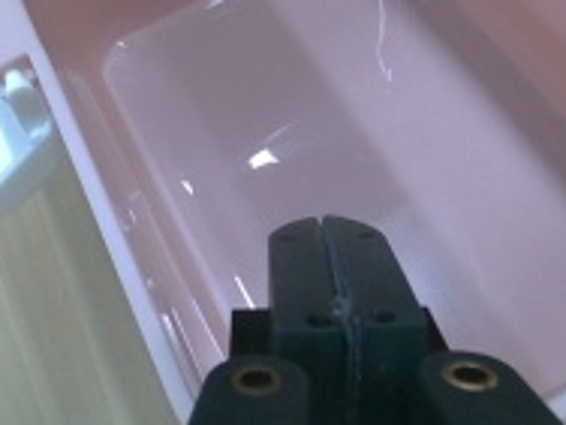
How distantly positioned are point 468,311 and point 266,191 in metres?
0.082

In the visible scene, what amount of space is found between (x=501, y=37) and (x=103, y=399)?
7.81 inches

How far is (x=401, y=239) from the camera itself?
0.747ft

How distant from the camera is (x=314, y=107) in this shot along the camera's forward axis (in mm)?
255

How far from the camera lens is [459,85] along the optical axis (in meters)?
0.253

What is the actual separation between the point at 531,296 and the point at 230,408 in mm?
172

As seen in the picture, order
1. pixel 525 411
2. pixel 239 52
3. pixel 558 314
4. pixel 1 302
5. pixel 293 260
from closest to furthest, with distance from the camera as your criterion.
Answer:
pixel 525 411, pixel 293 260, pixel 558 314, pixel 1 302, pixel 239 52

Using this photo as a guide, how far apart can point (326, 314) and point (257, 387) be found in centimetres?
1.5

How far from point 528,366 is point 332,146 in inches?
4.01

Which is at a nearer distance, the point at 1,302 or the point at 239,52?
the point at 1,302

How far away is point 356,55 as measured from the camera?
26.4cm

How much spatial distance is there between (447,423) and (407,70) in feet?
0.693

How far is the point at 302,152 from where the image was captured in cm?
24.6

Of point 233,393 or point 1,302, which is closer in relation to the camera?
point 233,393

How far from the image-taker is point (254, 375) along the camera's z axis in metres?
0.072

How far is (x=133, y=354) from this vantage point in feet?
0.722

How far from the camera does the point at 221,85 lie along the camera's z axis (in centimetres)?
26.3

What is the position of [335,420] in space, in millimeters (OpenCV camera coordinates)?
(6, 26, 80)

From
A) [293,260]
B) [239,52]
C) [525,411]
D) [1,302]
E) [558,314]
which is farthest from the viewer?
[239,52]

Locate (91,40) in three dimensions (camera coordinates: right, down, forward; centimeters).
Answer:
(-7.9, -7.1, 26.9)

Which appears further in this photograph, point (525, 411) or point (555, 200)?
point (555, 200)

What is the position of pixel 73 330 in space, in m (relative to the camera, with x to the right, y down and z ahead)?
(-0.074, 0.041, 0.226)

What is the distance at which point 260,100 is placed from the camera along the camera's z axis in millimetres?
258
